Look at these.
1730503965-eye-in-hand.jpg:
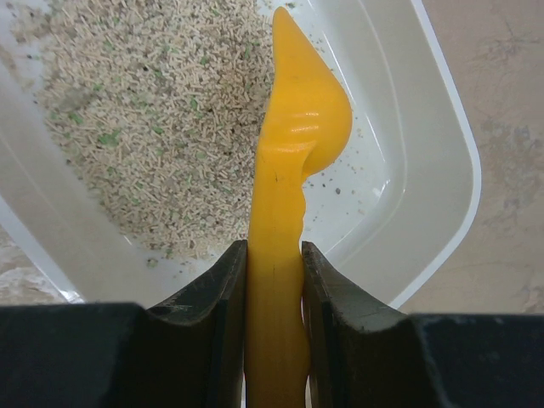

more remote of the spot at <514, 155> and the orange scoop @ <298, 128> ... the spot at <514, 155>
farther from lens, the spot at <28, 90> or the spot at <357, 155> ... the spot at <357, 155>
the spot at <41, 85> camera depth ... 220 mm
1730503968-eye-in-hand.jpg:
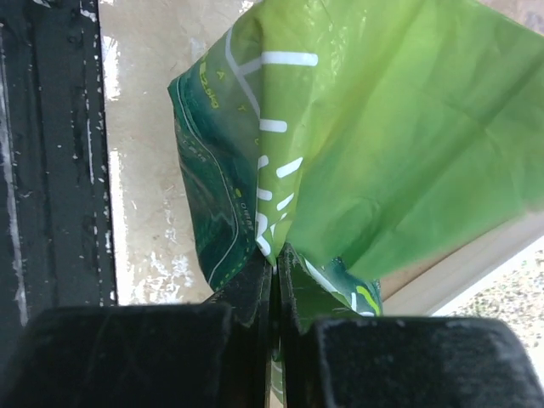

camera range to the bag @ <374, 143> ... 152 mm
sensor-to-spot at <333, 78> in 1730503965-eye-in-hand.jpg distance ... 167 mm
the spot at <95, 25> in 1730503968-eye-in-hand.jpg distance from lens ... 241 mm
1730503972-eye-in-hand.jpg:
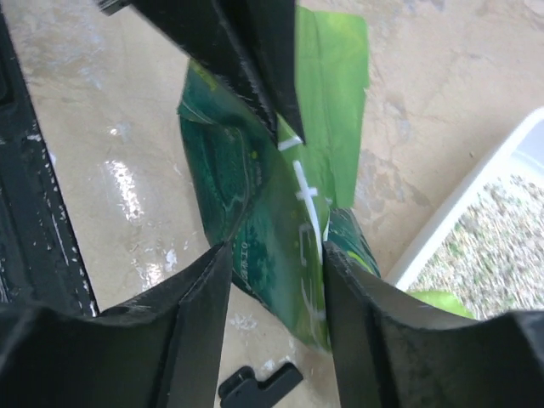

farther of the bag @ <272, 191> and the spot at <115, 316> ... the bag @ <272, 191>
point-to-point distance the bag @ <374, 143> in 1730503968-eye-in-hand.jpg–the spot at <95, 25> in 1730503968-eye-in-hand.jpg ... 224 mm
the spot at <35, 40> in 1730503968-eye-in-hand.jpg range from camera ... 231 mm
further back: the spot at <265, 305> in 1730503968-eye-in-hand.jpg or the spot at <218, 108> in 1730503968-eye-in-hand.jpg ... the spot at <218, 108> in 1730503968-eye-in-hand.jpg
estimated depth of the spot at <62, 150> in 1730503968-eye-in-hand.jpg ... 245 mm
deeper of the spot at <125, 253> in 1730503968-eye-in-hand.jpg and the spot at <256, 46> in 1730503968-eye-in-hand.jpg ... the spot at <125, 253> in 1730503968-eye-in-hand.jpg
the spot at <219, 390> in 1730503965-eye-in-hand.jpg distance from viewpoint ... 70 mm
